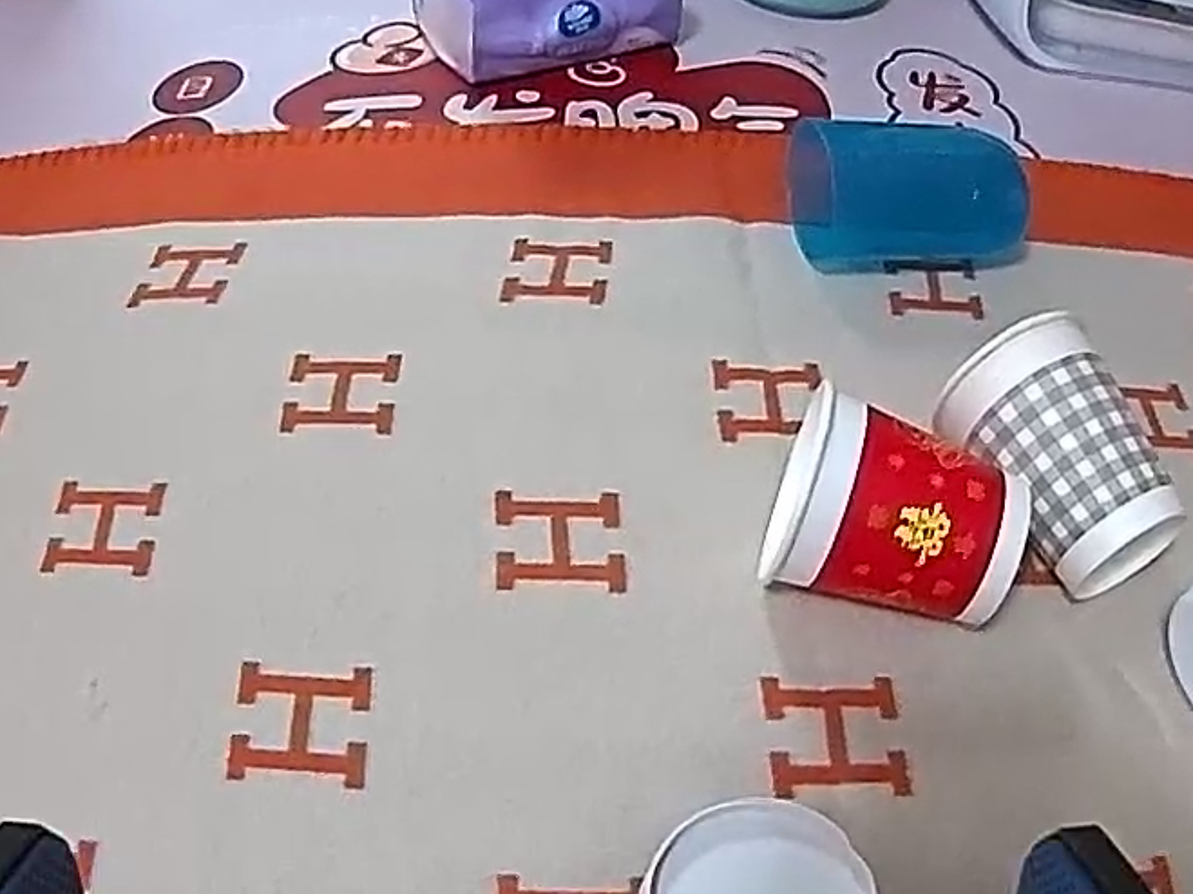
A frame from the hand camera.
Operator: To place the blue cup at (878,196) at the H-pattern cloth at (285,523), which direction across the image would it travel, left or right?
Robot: left
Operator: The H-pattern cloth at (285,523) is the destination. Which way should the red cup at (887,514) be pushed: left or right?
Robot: left
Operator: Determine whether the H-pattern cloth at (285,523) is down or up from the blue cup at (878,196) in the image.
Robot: down
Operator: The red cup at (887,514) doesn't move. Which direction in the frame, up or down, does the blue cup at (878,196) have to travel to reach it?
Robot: down
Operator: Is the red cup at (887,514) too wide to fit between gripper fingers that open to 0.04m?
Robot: yes
